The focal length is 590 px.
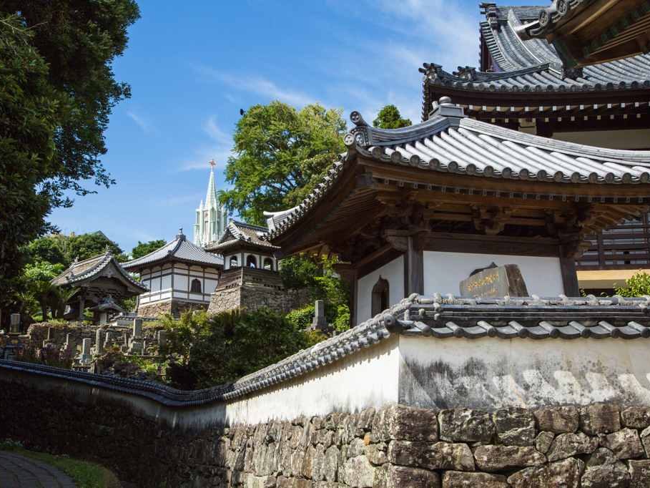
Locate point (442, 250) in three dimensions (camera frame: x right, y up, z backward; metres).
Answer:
(1.69, -0.09, -8.46)

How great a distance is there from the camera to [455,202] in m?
8.10

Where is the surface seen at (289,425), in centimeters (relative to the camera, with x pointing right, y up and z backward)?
(-42, -214, -694)

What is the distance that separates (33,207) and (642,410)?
7.19 m

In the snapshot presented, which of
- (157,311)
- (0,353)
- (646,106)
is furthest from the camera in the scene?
(157,311)

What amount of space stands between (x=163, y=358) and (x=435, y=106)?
1359 cm

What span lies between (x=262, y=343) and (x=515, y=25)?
1311 cm

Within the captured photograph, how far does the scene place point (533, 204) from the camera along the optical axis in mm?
8163

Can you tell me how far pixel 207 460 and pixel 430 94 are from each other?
865 centimetres

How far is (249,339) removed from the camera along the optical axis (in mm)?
14615

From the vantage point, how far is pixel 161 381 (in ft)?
52.4

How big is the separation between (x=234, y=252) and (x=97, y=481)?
27.7 metres

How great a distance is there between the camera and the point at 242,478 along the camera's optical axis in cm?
798

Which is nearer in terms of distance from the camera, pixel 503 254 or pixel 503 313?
pixel 503 313

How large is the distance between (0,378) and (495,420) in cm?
1303

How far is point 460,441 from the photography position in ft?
14.8

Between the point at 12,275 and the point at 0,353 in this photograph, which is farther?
the point at 0,353

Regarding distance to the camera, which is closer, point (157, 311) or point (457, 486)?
point (457, 486)

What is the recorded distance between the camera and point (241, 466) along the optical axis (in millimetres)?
8097

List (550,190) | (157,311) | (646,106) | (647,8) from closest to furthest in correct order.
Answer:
(647,8)
(550,190)
(646,106)
(157,311)

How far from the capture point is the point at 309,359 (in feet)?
21.8

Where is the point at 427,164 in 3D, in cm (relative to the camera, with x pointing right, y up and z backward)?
(126, 98, -725)

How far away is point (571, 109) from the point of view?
42.2 feet
